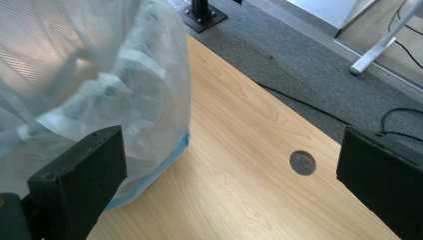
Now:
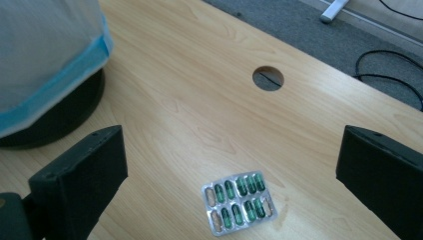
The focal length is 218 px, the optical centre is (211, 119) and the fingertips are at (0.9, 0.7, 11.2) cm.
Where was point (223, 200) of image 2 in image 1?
out of view
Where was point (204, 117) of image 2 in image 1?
[247, 192]
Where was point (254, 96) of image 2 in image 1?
[290, 178]
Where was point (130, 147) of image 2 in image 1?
[187, 211]
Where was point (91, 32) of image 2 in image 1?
[180, 133]
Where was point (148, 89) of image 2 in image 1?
[203, 159]
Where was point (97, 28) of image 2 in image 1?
[185, 130]
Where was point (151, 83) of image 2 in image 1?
[206, 154]
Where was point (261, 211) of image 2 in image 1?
out of view
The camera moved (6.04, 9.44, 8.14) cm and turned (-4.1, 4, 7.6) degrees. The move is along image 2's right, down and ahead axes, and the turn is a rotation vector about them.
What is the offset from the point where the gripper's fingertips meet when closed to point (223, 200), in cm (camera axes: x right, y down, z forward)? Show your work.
Match in image 1: out of view, so can't triangulate
Depth ≈ 24.5 cm
Right of the camera = (x − centre x) × depth / focal length = (223 − 211) × 24.5 / 218 = 1.3 cm
Down from the camera = (y − centre y) × depth / focal length = (200 − 119) × 24.5 / 218 = 9.1 cm
From the fingertips = (right, down, depth) − fingertips = (1.3, 9.1, 24.5) − (0.9, 0.7, 11.2) = (0.4, 8.4, 13.3) cm
Would closing now pinch that exact spot? no
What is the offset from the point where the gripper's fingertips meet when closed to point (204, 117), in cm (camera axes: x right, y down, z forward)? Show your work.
Match in image 1: (247, 192)
Lens distortion: small
With the camera's turn undone = (247, 192) rotated by (4.1, -4, -7.6) degrees = (239, 170)
Shift in y = 170 − 117 = 53 px
Pixels from centre = 170 − 119 = 51 px
Depth = (focal length × move down − pixels from centre × move ahead) / shift = (218 × 9.44 − 51 × 8.14) / 53 = (2057.92 − 415.14) / 53 = 1642.78 / 53 = 31.0 cm
Right of the camera = (x − centre x) × depth / focal length = (204 − 211) × 31.0 / 218 = -1.0 cm
Down from the camera = (y − centre y) × depth / focal length = (117 − 119) × 31.0 / 218 = -0.3 cm
From the fingertips = (right, down, depth) − fingertips = (-1.0, -0.3, 31.0) − (0.9, 0.7, 11.2) = (-1.9, -1.0, 19.8) cm
Would closing now pinch that exact spot? no
